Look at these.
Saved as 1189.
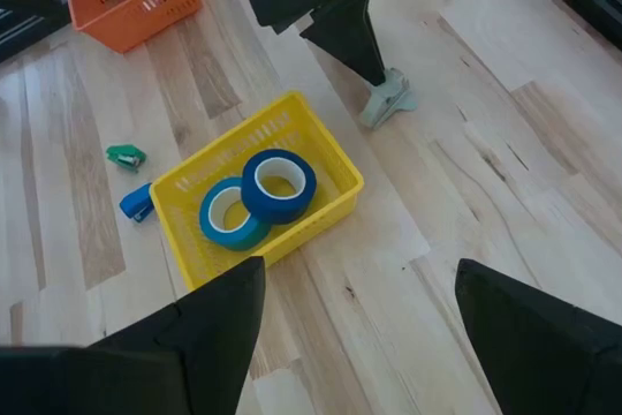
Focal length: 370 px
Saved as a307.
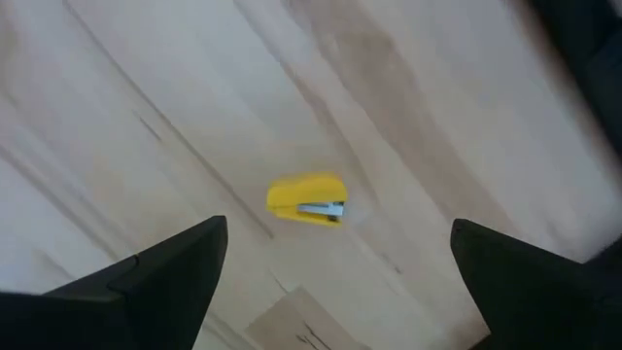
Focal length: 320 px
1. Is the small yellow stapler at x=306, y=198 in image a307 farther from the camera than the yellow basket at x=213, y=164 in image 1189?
no
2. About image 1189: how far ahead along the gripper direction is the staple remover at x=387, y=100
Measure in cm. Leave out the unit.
24.2
